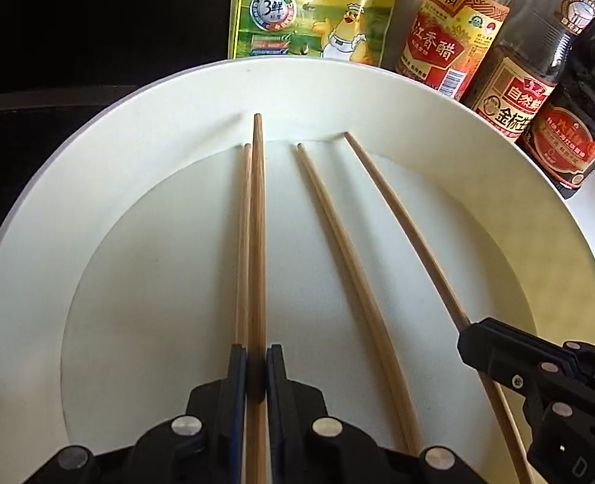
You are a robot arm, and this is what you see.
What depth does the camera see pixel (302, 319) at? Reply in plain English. Relative to the camera, pixel (302, 319) sits at a depth of 16.6 centimeters.
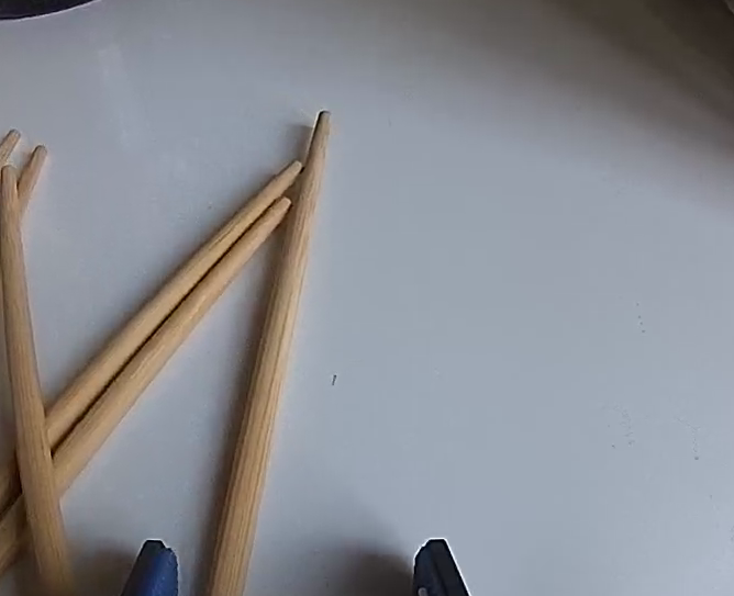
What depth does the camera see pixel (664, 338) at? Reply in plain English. Relative to the camera, pixel (664, 338) sits at a depth of 16.6 centimeters.
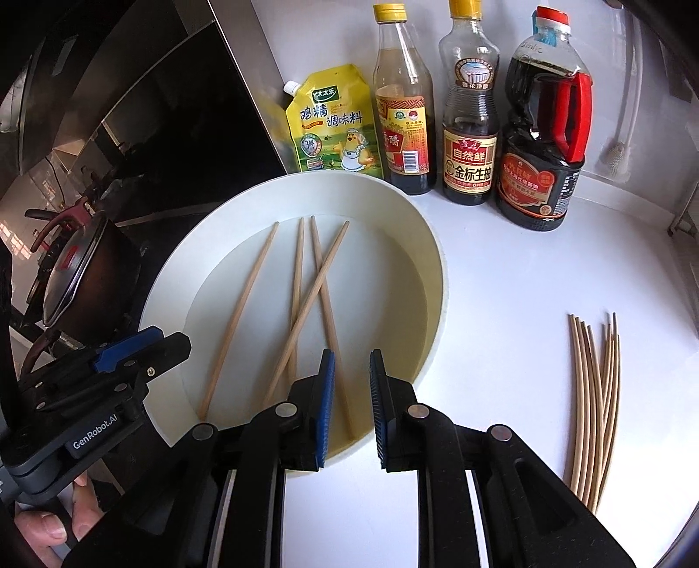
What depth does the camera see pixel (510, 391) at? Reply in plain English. Relative to the camera, pixel (510, 391) sits at a depth of 18.6 centimeters.
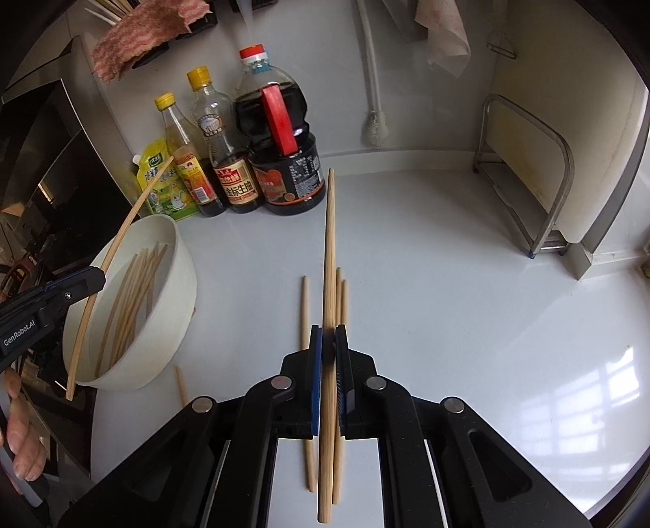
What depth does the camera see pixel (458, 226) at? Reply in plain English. Relative to the camera, pixel (458, 226) sits at a depth of 31.0 centimeters.
